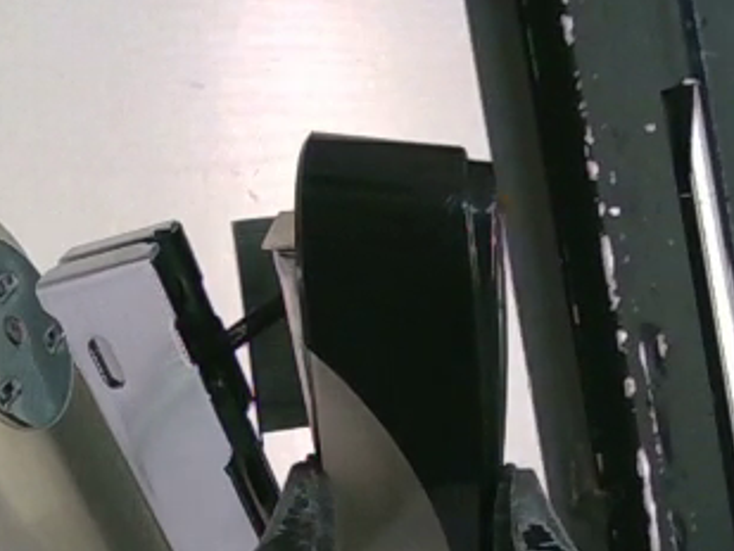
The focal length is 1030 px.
<question>How far does point (388, 241) sit from point (694, 390)? Give it in cm. Leave out the unit.</question>
<answer>29.1</answer>
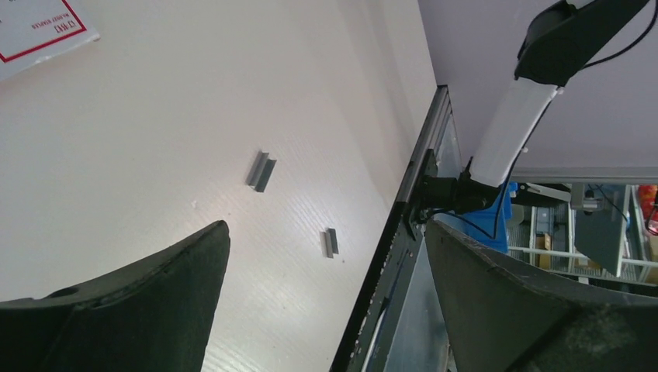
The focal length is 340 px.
<question>How far does point (548, 322) sit from point (583, 225)? Give it in cm. Leave out the unit.</question>
<answer>129.5</answer>
